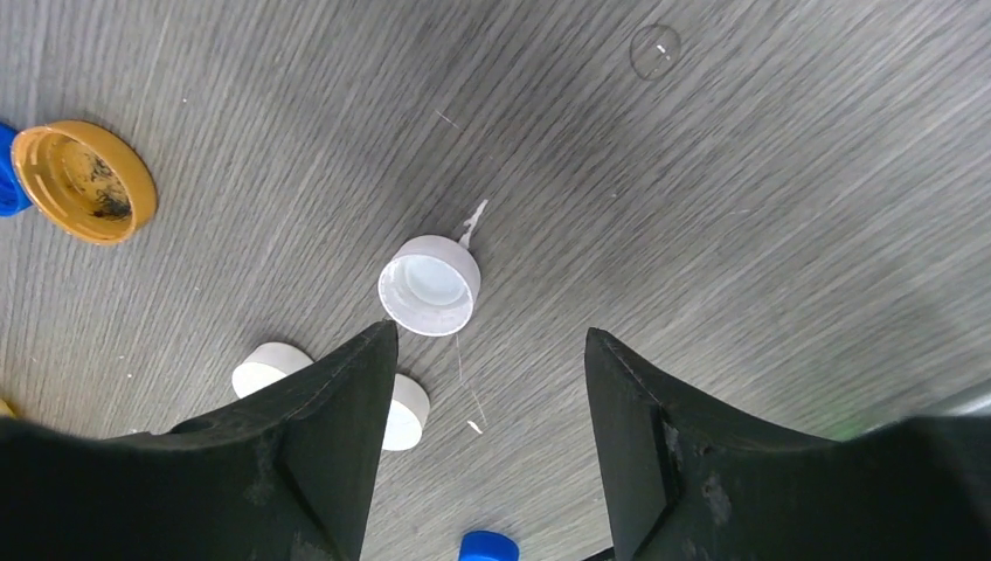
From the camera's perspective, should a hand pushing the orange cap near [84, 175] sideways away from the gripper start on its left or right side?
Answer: right
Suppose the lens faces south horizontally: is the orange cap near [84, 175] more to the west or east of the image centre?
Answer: east
